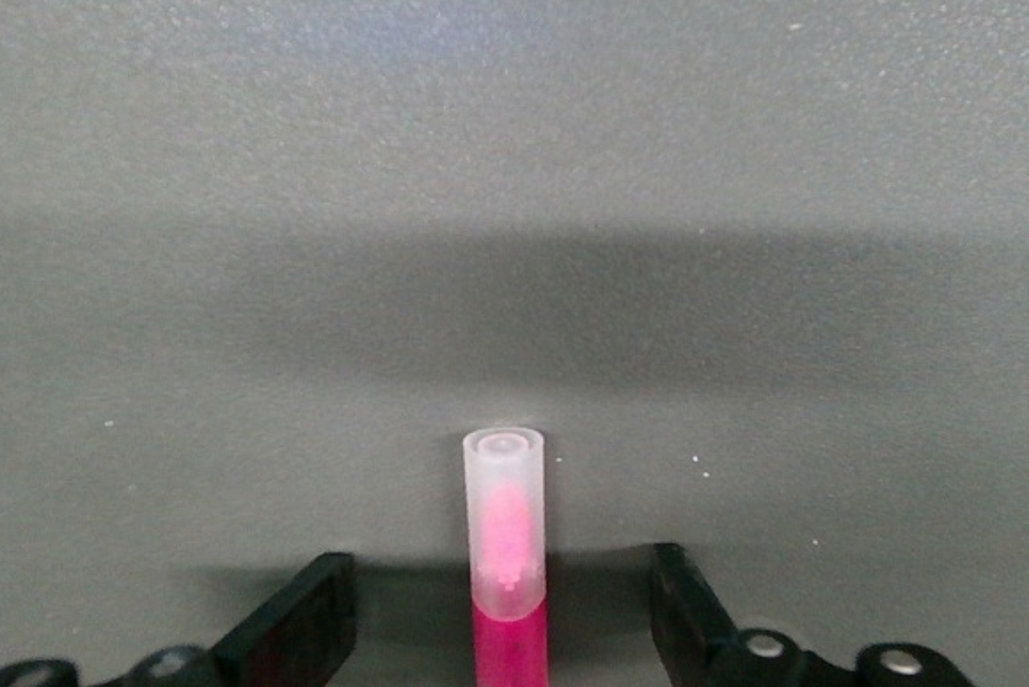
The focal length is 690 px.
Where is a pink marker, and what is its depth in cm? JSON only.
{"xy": [502, 455], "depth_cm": 13.0}
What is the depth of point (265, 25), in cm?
11.5
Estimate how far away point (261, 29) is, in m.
0.12
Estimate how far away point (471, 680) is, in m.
0.16
